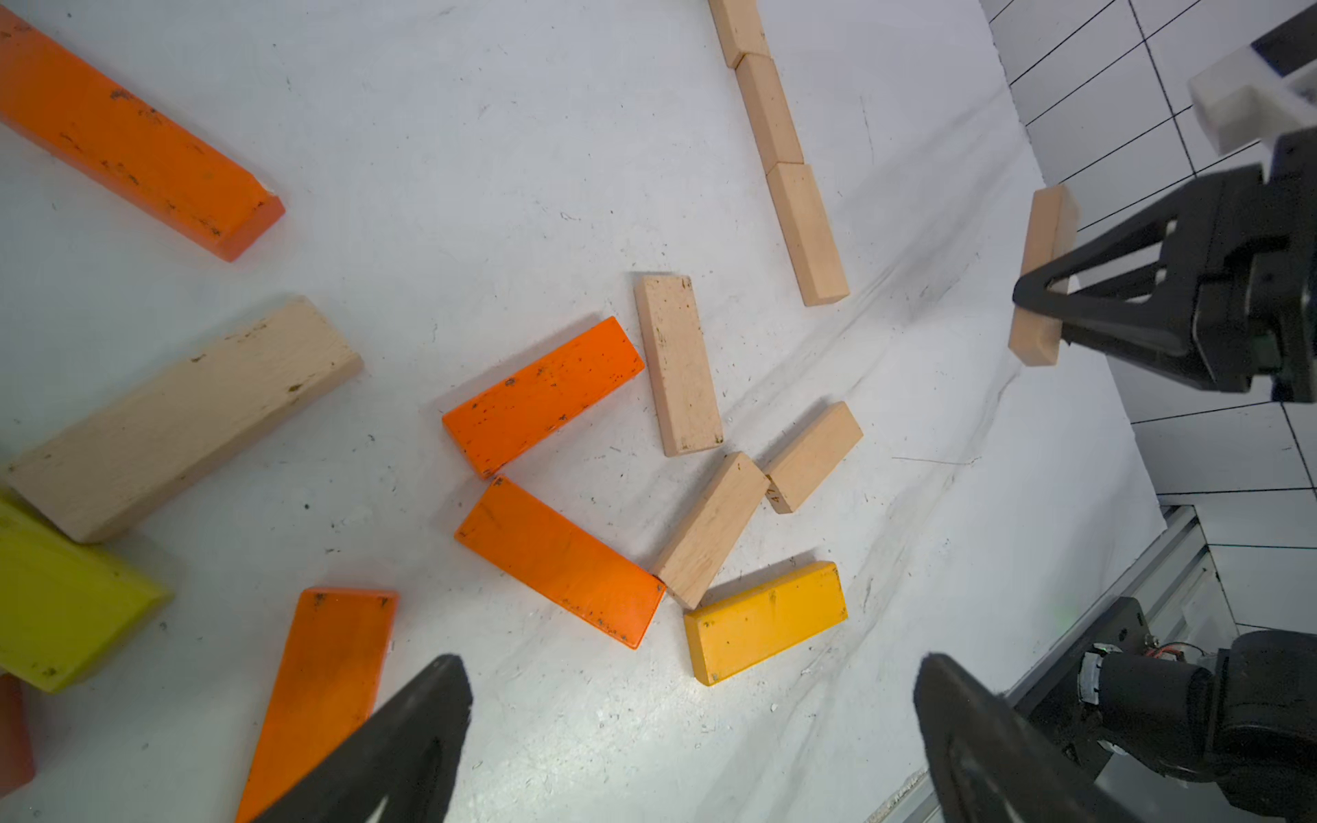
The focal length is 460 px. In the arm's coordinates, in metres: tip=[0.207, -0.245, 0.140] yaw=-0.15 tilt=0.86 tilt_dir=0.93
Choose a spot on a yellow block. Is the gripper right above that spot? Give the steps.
Yellow block: at (775, 615)
Spot straight below the gripper: (541, 607)
Offset right in the picture ~ 0.112 m
Offset up in the picture ~ -0.007 m
Picture right, in the arm's axes = (cos(yaw), sin(yaw)) = (cos(-0.15), sin(-0.15)) = (0.989, -0.149)
Picture up, in the arm's axes = (-sin(yaw), cos(yaw)) = (0.149, 0.989)
Move = offset right * picture right + offset up * picture up = 0.112 * (0.989, -0.149) + (-0.007) * (0.149, 0.989) = (0.110, -0.024) m
Goal = tip + move = (0.207, -0.245) + (0.110, -0.024) = (0.317, -0.269) m
Distance to move = sqrt(0.110**2 + (-0.024)**2) = 0.113 m
Lined up (within 0.02 m)? 0.113 >= 0.02, so no
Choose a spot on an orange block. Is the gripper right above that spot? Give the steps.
Orange block: at (514, 529)
Spot straight below the gripper: (541, 607)
Offset right in the picture ~ -0.017 m
Offset up in the picture ~ 0.030 m
Picture right, in the arm's axes = (cos(yaw), sin(yaw)) = (cos(-0.15), sin(-0.15)) = (0.989, -0.149)
Picture up, in the arm's axes = (-sin(yaw), cos(yaw)) = (0.149, 0.989)
Move = offset right * picture right + offset up * picture up = -0.017 * (0.989, -0.149) + 0.030 * (0.149, 0.989) = (-0.012, 0.032) m
Goal = tip + move = (0.207, -0.245) + (-0.012, 0.032) = (0.195, -0.213) m
Distance to move = sqrt((-0.012)**2 + 0.032**2) = 0.034 m
Lined up (within 0.02 m)? 0.034 >= 0.02, so no
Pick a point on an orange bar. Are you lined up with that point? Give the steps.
Orange bar: at (528, 407)
Spot straight below the gripper: (541, 607)
Offset right in the picture ~ -0.015 m
Offset up in the picture ~ 0.079 m
Picture right, in the arm's axes = (cos(yaw), sin(yaw)) = (cos(-0.15), sin(-0.15)) = (0.989, -0.149)
Picture up, in the arm's axes = (-sin(yaw), cos(yaw)) = (0.149, 0.989)
Move = offset right * picture right + offset up * picture up = -0.015 * (0.989, -0.149) + 0.079 * (0.149, 0.989) = (-0.003, 0.080) m
Goal = tip + move = (0.207, -0.245) + (-0.003, 0.080) = (0.204, -0.165) m
Distance to move = sqrt((-0.003)**2 + 0.080**2) = 0.080 m
Lined up (within 0.02 m)? 0.080 >= 0.02, so no
